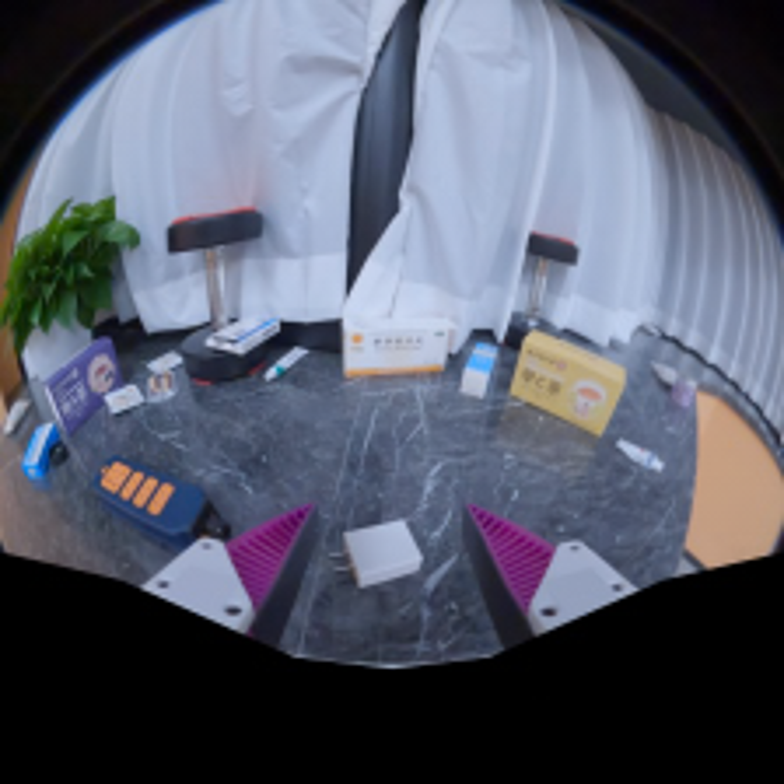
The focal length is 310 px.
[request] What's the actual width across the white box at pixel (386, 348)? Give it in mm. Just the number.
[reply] 85
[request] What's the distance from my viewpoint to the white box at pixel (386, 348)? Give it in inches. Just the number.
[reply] 18.9
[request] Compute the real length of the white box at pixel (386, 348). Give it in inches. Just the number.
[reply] 6.6
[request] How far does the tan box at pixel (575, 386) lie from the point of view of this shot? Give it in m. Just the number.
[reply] 0.397
